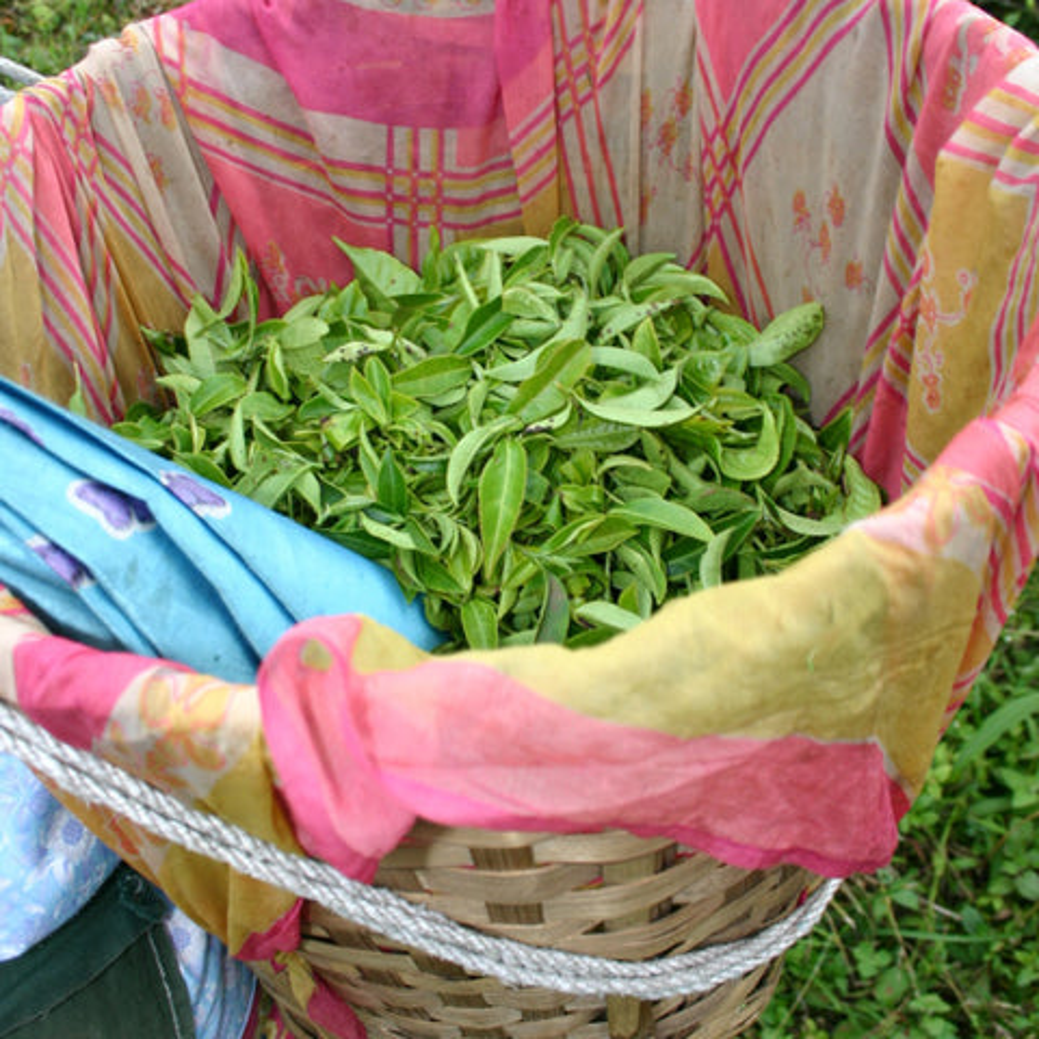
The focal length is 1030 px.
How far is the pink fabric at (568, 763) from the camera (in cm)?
39.5
